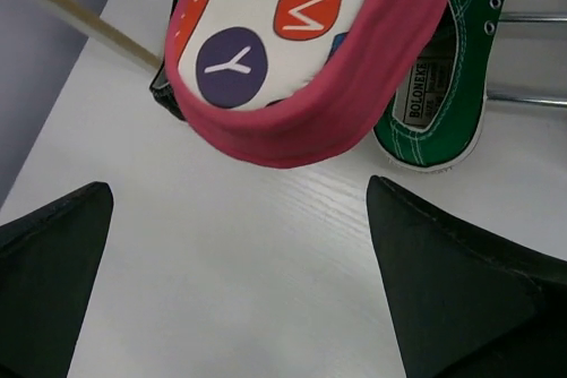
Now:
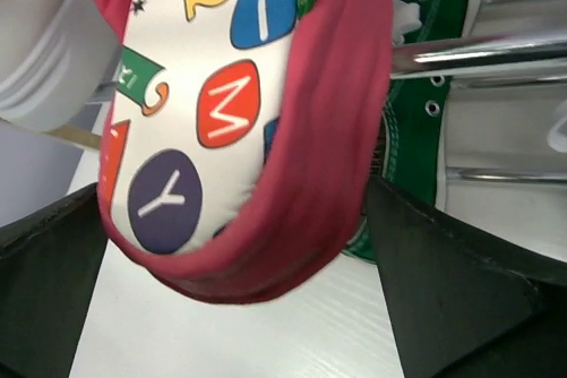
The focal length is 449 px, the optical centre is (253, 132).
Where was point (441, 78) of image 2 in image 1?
[498, 2]
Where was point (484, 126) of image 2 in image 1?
[508, 62]
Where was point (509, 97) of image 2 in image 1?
[533, 39]
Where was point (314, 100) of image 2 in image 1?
moved
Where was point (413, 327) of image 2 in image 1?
on the gripper
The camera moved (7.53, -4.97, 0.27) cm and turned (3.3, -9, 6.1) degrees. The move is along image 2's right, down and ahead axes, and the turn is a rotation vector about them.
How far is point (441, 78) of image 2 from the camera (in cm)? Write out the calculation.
Match in image 1: (498, 2)
Lens distortion: small
With the camera's turn undone = (498, 2) rotated by (-3.3, 9, -6.1) degrees = (577, -14)
Shift in x = 577 - 441 = 136 px
Pixels from centre = 577 - 253 = 324 px
Depth = (focal length · move right - pixels from centre · move ahead) / shift = (449 · 7.53 - 324 · 0.27) / 136 = (3380.97 - 87.48) / 136 = 3293.49 / 136 = 24.2 cm
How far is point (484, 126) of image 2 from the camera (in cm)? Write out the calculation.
Match in image 1: (508, 62)
Lens distortion: small
With the camera's turn undone = (508, 62) rotated by (-3.3, 9, -6.1) degrees = (599, 49)
Shift in x = 599 - 484 = 115 px
Pixels from centre = 599 - 253 = 346 px
Depth = (focal length · move right - pixels from centre · move ahead) / shift = (449 · 7.53 - 346 · 0.27) / 115 = (3380.97 - 93.42) / 115 = 3287.55 / 115 = 28.6 cm
